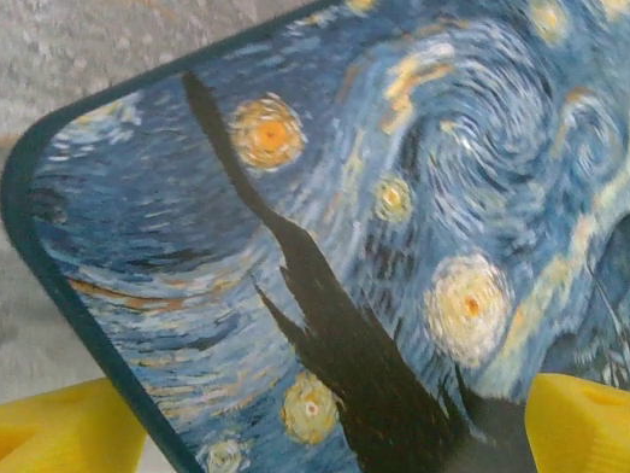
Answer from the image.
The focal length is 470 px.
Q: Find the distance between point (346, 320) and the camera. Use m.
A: 0.084
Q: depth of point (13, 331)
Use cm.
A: 12.6
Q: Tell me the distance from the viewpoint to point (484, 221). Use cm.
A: 10.1
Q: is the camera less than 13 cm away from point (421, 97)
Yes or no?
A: Yes.
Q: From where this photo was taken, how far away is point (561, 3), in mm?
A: 118
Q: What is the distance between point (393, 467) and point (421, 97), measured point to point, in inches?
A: 2.8
